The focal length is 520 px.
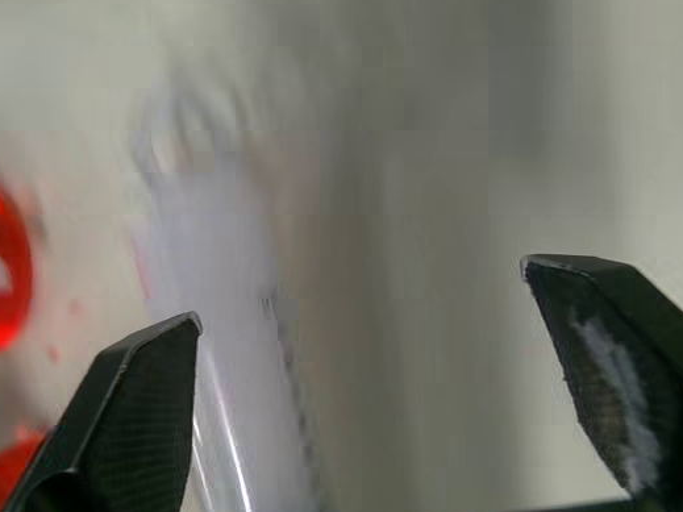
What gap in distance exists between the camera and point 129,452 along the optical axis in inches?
2.68

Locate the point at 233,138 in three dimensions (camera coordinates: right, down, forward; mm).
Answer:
(-33, -36, 160)

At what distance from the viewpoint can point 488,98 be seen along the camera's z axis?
0.137 m

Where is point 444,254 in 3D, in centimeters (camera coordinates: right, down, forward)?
(2.8, 0.0, 14.3)

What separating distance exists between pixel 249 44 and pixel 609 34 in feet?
0.321

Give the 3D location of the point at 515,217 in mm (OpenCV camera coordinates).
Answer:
(44, -10, 135)

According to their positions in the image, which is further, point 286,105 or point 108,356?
point 286,105

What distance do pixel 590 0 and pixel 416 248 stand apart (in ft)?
0.237

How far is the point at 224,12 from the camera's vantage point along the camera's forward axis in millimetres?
162

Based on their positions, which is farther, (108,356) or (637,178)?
(637,178)

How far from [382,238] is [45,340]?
0.150 metres

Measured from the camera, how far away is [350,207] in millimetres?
152

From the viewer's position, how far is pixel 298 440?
0.155m

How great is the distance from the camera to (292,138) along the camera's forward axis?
0.156 meters

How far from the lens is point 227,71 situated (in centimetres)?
16.1

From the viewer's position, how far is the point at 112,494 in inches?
2.48

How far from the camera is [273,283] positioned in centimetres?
15.6

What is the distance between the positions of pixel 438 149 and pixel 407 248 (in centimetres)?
2.8

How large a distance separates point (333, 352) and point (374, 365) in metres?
0.013

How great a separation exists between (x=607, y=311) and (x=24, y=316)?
0.221m

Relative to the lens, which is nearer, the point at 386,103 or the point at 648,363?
the point at 648,363
